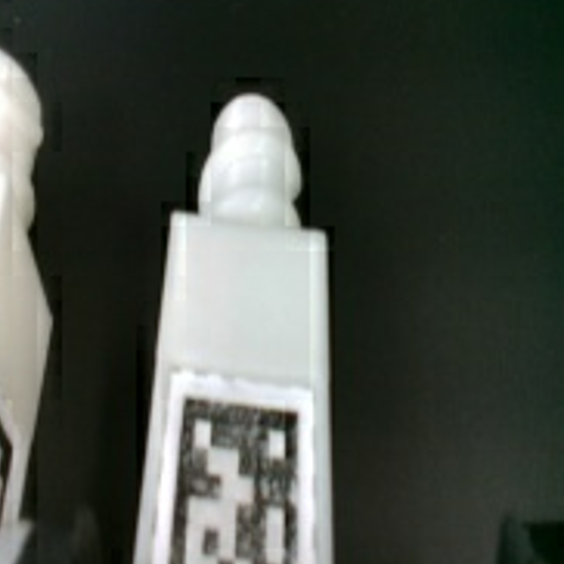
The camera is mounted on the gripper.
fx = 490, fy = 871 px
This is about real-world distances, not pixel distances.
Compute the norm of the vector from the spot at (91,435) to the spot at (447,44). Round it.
13 cm
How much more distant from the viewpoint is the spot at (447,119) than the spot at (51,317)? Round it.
4 cm
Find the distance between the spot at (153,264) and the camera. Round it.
13 cm
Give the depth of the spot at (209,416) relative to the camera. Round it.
8 cm
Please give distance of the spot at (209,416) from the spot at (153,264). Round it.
5 cm
